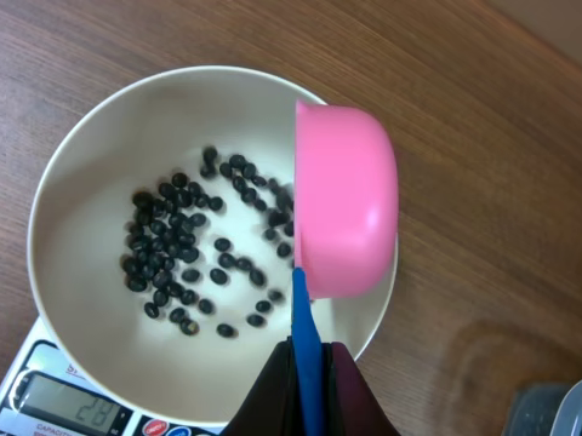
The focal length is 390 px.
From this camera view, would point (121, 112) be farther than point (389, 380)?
No

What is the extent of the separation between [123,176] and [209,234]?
2.33 inches

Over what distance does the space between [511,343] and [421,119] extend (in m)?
0.207

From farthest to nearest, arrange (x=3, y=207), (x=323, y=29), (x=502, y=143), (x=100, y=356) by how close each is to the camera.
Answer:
(x=502, y=143) > (x=323, y=29) > (x=3, y=207) > (x=100, y=356)

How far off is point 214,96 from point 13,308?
18.6 cm

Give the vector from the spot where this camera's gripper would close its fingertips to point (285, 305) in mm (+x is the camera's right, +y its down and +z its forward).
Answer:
(-8, 20, 149)

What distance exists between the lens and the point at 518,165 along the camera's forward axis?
0.350 metres

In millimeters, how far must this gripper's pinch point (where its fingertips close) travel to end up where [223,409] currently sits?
107

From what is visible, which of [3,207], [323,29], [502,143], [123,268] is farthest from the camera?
[502,143]

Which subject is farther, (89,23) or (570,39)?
(570,39)

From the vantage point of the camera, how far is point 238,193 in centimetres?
25.1

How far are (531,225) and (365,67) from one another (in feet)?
0.677

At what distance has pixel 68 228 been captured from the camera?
0.620 ft

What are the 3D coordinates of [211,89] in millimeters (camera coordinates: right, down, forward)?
(-40, -66, 203)

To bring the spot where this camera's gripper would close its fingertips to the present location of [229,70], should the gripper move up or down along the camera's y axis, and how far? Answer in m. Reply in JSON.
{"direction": "up", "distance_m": 0.107}

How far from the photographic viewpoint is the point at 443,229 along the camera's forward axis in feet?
1.065

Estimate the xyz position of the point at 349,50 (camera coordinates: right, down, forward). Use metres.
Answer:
(0.050, -0.142, 0.330)

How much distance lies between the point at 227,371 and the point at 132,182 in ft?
0.385

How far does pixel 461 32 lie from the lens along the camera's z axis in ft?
1.171

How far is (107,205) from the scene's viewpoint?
0.214 m

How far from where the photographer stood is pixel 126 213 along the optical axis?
0.228 meters

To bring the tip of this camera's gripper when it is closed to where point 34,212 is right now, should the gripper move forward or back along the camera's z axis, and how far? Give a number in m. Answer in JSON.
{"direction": "forward", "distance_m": 0.073}

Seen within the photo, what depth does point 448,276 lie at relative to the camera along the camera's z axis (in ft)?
1.048

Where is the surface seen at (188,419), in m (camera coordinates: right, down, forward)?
(-0.044, 0.087, 0.170)

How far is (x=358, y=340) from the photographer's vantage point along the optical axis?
19.5 centimetres

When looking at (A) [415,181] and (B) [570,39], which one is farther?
(B) [570,39]

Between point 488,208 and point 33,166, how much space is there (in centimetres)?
35.2
